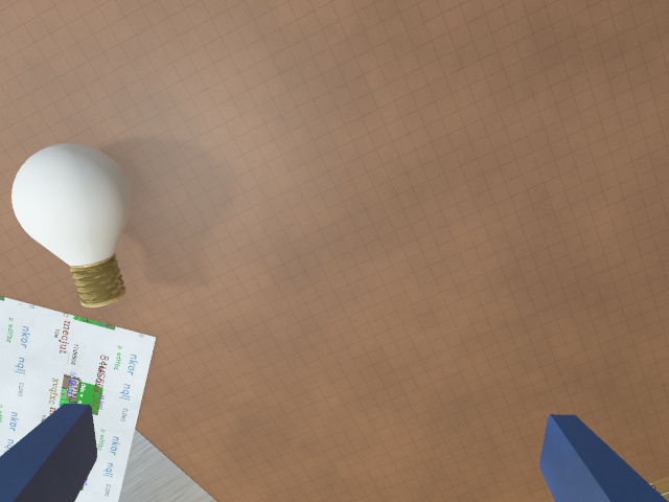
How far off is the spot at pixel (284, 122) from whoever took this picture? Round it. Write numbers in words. Twelve inches.
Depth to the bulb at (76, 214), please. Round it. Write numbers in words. Eleven inches.
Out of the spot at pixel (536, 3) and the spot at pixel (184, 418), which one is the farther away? The spot at pixel (184, 418).
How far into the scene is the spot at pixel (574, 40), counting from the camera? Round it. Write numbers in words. Twelve inches.
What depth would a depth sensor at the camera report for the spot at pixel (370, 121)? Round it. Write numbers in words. Twelve inches.
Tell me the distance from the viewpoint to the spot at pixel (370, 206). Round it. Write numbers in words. Thirteen inches.
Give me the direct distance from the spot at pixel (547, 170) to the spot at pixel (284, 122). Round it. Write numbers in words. Six inches.
